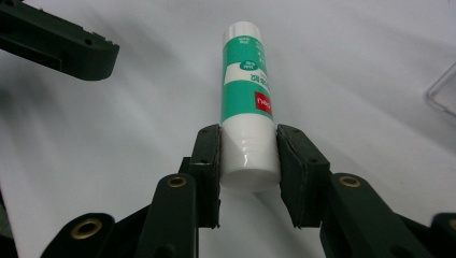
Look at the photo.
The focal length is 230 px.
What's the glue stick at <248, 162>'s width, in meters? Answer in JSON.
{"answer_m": 0.020}
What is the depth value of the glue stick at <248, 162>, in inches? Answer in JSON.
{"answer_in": 3.0}
